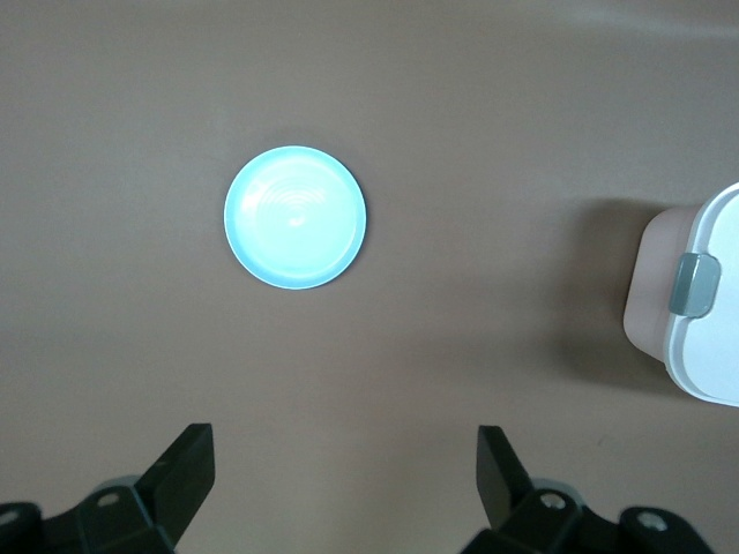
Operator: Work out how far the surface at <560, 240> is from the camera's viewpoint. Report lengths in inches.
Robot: 23.8 in
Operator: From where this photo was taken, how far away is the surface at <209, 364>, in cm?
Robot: 62.2 cm
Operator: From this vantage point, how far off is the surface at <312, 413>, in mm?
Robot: 631 mm
